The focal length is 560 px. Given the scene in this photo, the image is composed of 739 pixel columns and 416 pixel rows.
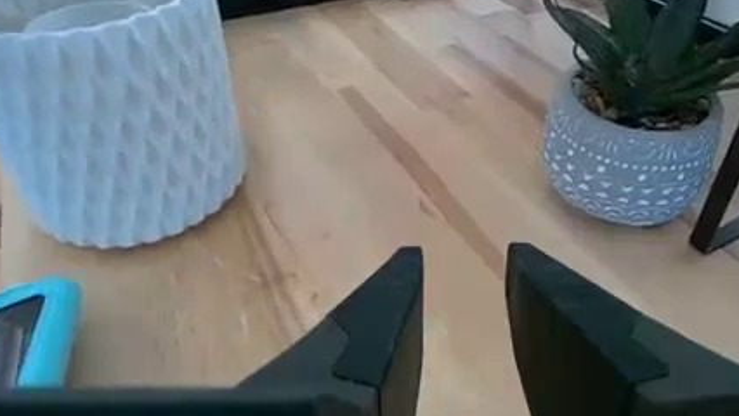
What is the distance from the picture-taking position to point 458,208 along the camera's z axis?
1.052 ft

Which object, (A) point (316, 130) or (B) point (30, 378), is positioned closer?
(B) point (30, 378)

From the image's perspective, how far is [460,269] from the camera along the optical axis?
287 millimetres

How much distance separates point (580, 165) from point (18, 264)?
293 mm

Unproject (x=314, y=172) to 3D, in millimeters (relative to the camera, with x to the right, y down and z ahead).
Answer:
(-33, -22, 350)

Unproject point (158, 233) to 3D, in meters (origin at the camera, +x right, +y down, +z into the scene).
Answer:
(-0.109, 0.013, 0.303)

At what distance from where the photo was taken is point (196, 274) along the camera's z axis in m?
0.293

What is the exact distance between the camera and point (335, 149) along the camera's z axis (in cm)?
36.8

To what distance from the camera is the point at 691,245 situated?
0.956ft

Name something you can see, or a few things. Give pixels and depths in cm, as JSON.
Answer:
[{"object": "white textured pot", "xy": [99, 92], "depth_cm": 25.2}]

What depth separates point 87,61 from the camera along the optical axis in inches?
9.56

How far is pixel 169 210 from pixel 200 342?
7.4 centimetres

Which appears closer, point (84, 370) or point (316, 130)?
point (84, 370)

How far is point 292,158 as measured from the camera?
36.1cm

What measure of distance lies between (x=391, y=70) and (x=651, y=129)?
23.0 cm

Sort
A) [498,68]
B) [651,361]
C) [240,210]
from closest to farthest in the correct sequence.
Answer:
[651,361], [240,210], [498,68]

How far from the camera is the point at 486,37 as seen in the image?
486mm

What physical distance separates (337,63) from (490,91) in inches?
4.99
